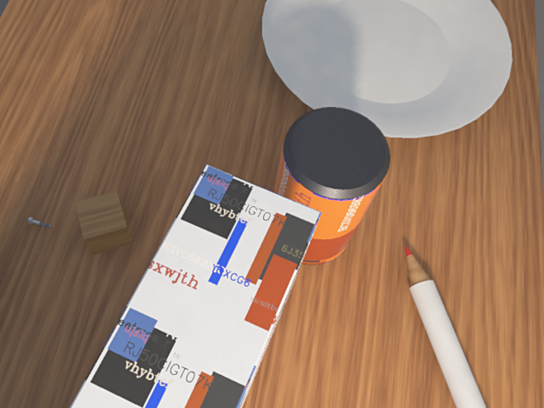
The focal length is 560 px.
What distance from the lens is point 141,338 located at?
0.689 ft

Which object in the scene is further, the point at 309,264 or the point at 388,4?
the point at 388,4

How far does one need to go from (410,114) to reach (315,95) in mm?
86

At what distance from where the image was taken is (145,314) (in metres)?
0.21

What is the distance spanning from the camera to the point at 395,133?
0.47 meters

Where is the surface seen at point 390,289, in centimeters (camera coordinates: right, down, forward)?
(9.1, 6.6, 43.4)

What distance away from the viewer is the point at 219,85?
0.51 metres

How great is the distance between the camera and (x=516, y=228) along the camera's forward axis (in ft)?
1.53

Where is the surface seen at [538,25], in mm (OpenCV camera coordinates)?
(452, -304, 969)

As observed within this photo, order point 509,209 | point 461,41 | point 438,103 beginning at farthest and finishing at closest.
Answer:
point 461,41 → point 438,103 → point 509,209

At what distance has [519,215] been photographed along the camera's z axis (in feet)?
1.55

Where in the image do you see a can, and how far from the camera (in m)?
(333, 174), 0.333 m

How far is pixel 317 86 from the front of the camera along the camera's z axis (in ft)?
1.64

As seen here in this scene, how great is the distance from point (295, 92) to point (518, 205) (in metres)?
0.21

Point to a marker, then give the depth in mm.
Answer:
(445, 342), 401 mm

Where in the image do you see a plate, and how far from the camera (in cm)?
(391, 54), 53.3 cm

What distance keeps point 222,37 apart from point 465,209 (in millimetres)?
270

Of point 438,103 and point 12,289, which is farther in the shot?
point 438,103

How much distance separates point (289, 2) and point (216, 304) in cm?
39.5

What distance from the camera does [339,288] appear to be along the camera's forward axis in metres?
0.43
